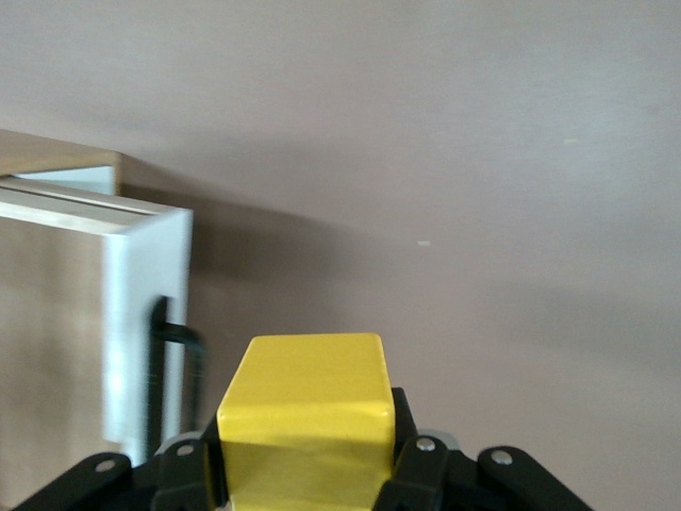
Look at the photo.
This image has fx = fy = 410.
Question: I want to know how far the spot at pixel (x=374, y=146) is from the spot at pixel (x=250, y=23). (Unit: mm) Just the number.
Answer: 153

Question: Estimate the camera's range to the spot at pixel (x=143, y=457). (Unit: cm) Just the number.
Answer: 28

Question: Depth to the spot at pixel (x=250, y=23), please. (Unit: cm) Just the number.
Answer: 36

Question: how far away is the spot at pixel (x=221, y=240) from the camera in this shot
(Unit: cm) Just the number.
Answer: 42

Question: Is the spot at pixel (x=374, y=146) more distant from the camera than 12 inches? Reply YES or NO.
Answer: YES

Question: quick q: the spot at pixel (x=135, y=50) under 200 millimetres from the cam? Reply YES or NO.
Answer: NO

